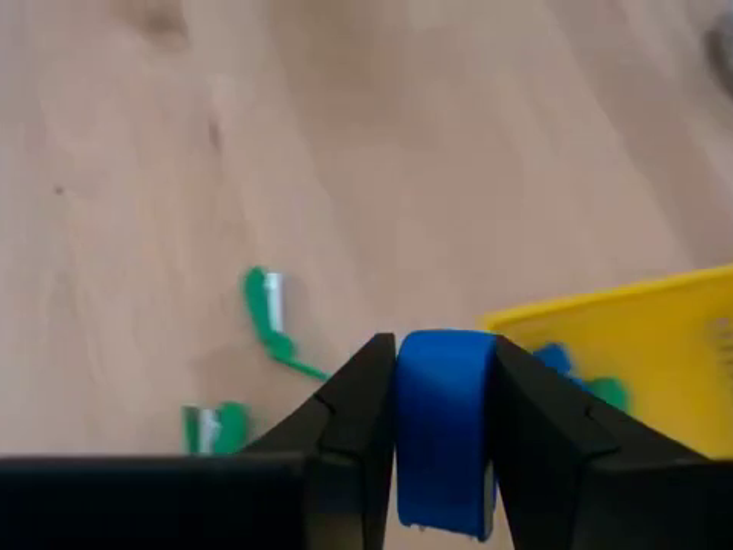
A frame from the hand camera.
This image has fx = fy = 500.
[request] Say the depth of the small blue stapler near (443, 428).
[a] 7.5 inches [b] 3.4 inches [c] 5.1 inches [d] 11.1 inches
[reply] b
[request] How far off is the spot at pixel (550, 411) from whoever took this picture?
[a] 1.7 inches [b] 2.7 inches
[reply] b
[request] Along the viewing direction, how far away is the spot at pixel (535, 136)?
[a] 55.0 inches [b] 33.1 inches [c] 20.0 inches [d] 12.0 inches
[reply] d
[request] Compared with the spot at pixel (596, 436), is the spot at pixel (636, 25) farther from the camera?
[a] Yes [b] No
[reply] a
